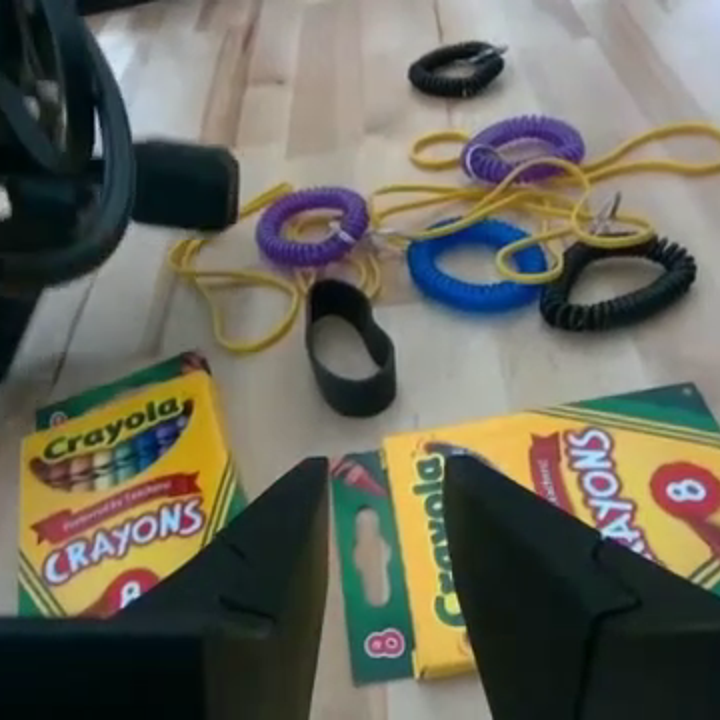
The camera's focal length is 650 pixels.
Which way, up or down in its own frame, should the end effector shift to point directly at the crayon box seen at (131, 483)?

down

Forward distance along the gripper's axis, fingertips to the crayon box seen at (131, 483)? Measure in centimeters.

9 centimeters

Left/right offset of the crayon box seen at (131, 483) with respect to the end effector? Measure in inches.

left 3 inches

